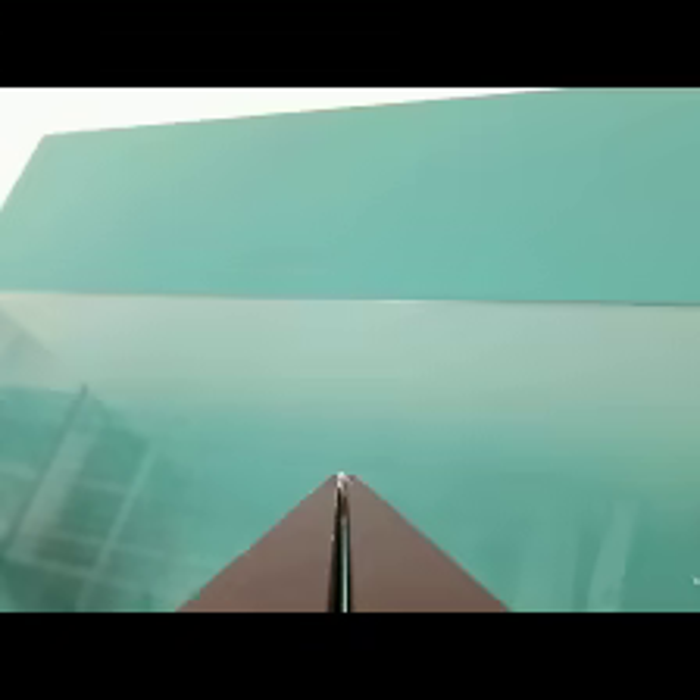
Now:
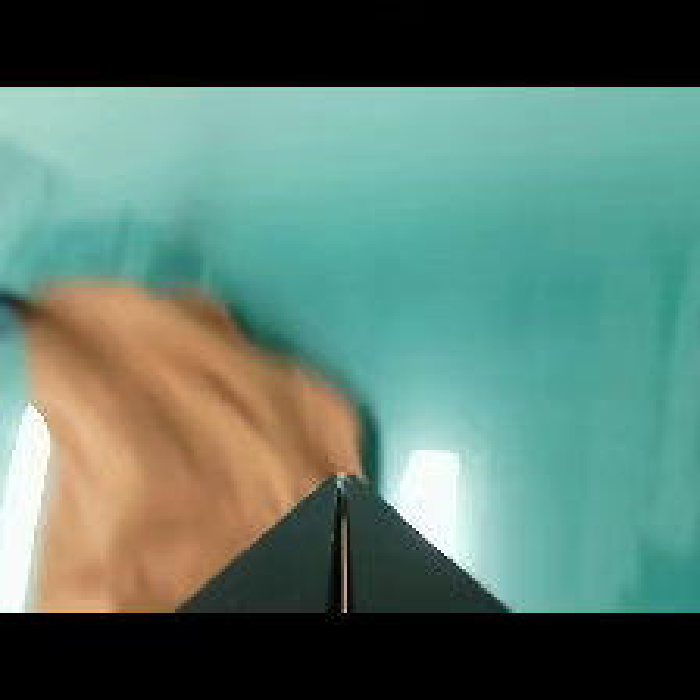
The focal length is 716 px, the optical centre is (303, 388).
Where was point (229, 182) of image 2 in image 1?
[270, 419]
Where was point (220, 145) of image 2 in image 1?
[267, 388]
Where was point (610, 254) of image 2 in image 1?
[573, 543]
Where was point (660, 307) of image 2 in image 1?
[609, 593]
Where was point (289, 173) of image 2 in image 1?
[321, 423]
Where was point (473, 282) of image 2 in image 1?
[463, 543]
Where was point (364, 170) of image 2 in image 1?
[383, 434]
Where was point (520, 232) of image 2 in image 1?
[504, 511]
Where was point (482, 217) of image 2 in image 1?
[475, 492]
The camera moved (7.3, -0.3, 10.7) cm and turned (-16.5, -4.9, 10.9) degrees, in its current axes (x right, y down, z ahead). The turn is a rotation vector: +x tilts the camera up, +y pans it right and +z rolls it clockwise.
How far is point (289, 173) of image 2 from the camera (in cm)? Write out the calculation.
In image 1: (321, 423)
Lens distortion: small
Without the rotation = (321, 423) rotated by (16.5, 4.9, -10.9) degrees = (370, 204)
Shift in x = 370 − 289 = 81 px
Pixels from centre = 370 − 303 = 67 px
Depth = (focal length × move right − pixels from centre × move ahead) / shift = (716 × 7.3 − 67 × 10.7) / 81 = (5226.8 − 716.9) / 81 = 4509.9 / 81 = 55.7 cm
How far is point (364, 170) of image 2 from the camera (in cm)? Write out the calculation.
In image 1: (383, 434)
Lens distortion: small
Without the rotation = (383, 434) rotated by (16.5, 4.9, -10.9) degrees = (436, 202)
Shift in x = 436 − 364 = 72 px
Pixels from centre = 436 − 303 = 133 px
Depth = (focal length × move right − pixels from centre × move ahead) / shift = (716 × 7.3 − 133 × 10.7) / 72 = (5226.8 − 1423.1) / 72 = 3803.7 / 72 = 52.8 cm
